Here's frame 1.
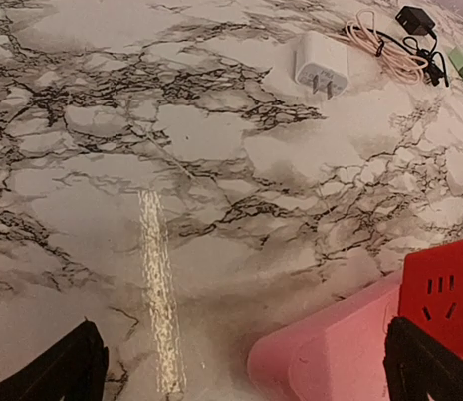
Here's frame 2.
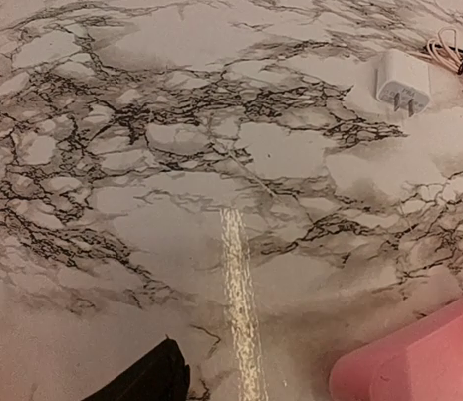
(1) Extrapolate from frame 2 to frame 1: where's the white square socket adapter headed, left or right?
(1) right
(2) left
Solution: (2)
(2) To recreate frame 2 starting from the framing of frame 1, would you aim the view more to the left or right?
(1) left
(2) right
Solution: (1)
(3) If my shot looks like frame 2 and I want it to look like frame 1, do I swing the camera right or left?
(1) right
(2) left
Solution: (1)
